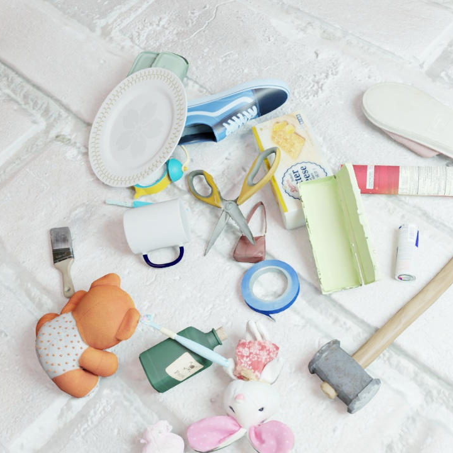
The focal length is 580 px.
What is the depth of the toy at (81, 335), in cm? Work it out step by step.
Edges: (42, 368), (134, 303)
True size parallel to the image plane ≈ 17.8 cm
Apparent size = √((134 − 42)² + (368 − 303)²) = 113 px
Depth = focal length × true size / apparent size = 580 × 17.8 / 113 = 91.4 cm
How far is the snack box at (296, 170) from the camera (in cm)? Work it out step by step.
Edges: (268, 120), (304, 224)
True size parallel to the image plane ≈ 19.6 cm
Apparent size = √((304 − 268)² + (224 − 120)²) = 110 px
Depth = focal length × true size / apparent size = 580 × 19.6 / 110 = 103.3 cm
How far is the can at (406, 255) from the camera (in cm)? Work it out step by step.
Edges: (409, 223), (404, 281)
True size parallel to the image plane ≈ 9.3 cm
Apparent size = √((409 − 404)² + (281 − 223)²) = 58 px
Depth = focal length × true size / apparent size = 580 × 9.3 / 58 = 93.0 cm
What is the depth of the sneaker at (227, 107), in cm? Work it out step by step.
Edges: (183, 128), (289, 93)
True size parallel to the image plane ≈ 20.9 cm
Apparent size = √((289 − 183)² + (128 − 93)²) = 112 px
Depth = focal length × true size / apparent size = 580 × 20.9 / 112 = 108.2 cm
